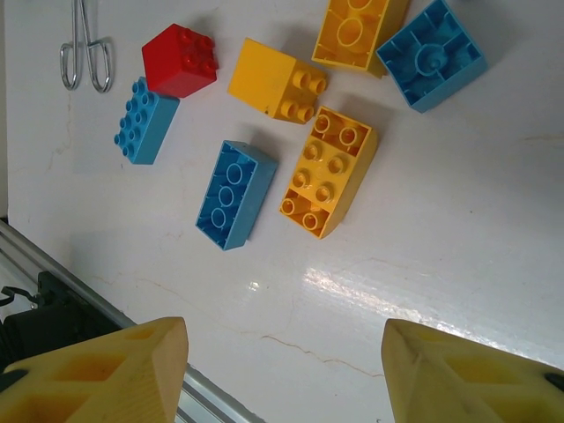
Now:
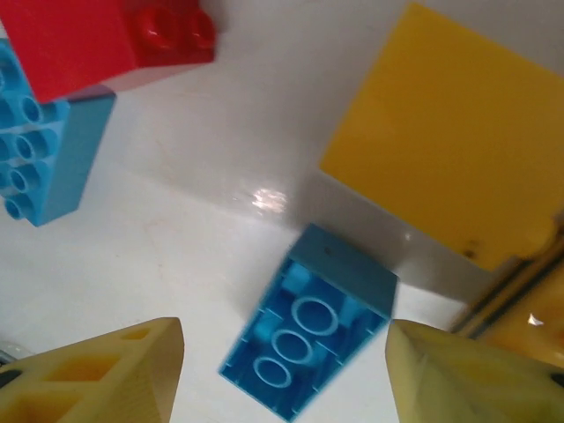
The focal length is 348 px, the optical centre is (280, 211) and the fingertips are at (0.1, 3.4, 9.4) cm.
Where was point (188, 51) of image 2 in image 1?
[203, 71]
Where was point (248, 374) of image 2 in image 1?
[208, 224]
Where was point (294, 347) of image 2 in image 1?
[227, 197]
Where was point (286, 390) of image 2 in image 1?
[223, 227]
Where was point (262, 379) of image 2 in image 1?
[214, 224]
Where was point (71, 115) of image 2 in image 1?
[159, 103]
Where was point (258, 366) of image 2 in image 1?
[213, 215]
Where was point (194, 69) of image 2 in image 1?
[208, 84]
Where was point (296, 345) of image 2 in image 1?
[228, 195]
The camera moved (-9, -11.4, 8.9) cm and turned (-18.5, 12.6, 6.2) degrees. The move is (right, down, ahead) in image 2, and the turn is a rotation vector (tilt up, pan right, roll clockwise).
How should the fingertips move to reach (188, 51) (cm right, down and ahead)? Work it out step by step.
In image 1: (203, 71)
Lens distortion: small
Corrected for the turn = (203, 71) rotated by (18.5, -12.6, -6.2) degrees = (60, -91)
Disparity in y = -91 - 51 = -142 px
Pixels from centre = -91 - 211 = -302 px
Depth = (focal length × move down - pixels from centre × move ahead) / disparity = (348 × (-11.4) - (-302) × 8.9) / (-142) = (-3967.2 - (-2687.8)) / (-142) = -1279.4 / (-142) = 9.0 cm
Right of the camera = (x - centre x) × depth / focal length = (188 - 280) × 9.0 / 348 = -2.4 cm
Down from the camera = (y - centre y) × depth / focal length = (51 - 211) × 9.0 / 348 = -4.1 cm
Offset = (right, down, depth) - fingertips = (-2.4, -4.1, 9.0) - (0.1, 3.4, 9.4) = (-2.5, -7.5, -0.4) cm
If I closed now, would that point be between the fingertips? no
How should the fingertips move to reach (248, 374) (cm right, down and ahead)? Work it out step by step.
In image 1: (208, 224)
Lens distortion: small
Corrected for the turn = (208, 224) rotated by (18.5, -12.6, -6.2) degrees = (113, 119)
Disparity in y = 119 - 374 = -255 px
Pixels from centre = 119 - 211 = -92 px
Depth = (focal length × move down - pixels from centre × move ahead) / disparity = (348 × (-11.4) - (-92) × 8.9) / (-255) = (-3967.2 - (-818.8)) / (-255) = -3148.4 / (-255) = 12.3 cm
Right of the camera = (x - centre x) × depth / focal length = (248 - 280) × 12.3 / 348 = -1.1 cm
Down from the camera = (y - centre y) × depth / focal length = (374 - 211) × 12.3 / 348 = 5.8 cm
Offset = (right, down, depth) - fingertips = (-1.1, 5.8, 12.3) - (0.1, 3.4, 9.4) = (-1.2, 2.4, 2.9) cm
If I closed now, would that point be between the fingertips? no
